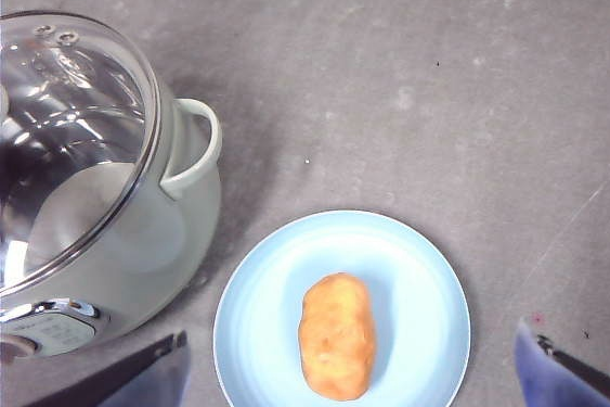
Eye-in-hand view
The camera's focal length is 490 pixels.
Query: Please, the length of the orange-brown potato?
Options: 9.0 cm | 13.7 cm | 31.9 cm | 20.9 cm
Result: 9.0 cm
